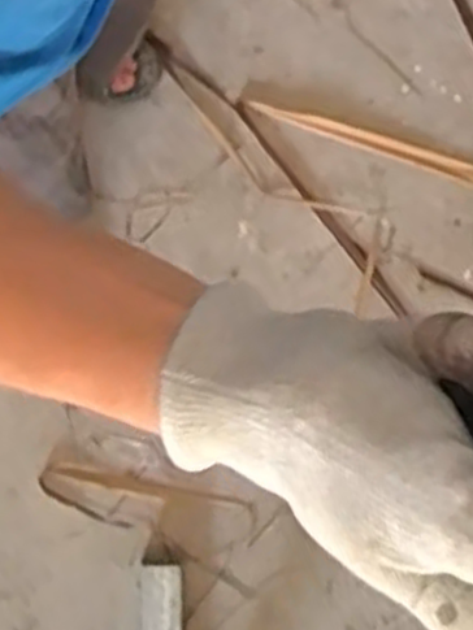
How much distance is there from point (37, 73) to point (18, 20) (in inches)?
1.86

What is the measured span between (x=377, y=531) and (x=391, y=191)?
43.04 inches

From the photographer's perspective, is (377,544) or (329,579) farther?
(329,579)

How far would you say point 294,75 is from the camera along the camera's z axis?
1286mm

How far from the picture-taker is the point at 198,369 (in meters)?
0.261

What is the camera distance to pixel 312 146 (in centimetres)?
128.8

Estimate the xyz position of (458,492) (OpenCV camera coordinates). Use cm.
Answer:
(4.7, 3.8, 22.3)

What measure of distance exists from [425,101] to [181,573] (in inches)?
26.41

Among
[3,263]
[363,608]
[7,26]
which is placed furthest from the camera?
[363,608]

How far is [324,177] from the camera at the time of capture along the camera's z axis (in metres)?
1.287

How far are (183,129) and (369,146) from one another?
0.242 m

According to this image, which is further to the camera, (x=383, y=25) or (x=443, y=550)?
(x=383, y=25)

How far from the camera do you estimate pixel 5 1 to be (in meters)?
0.427

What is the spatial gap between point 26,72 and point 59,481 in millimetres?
813

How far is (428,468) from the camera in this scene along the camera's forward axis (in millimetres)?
224

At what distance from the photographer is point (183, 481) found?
1217mm

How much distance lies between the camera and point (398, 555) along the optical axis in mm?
228

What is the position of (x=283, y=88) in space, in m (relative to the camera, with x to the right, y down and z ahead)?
(0.062, -0.297, 1.284)

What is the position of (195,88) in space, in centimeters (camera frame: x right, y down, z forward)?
(-5.3, -29.6, 127.0)

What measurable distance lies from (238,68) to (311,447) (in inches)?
43.31

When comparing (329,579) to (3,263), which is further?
(329,579)

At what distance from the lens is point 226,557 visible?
1250mm

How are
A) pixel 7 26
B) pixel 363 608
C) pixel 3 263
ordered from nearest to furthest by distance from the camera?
1. pixel 3 263
2. pixel 7 26
3. pixel 363 608
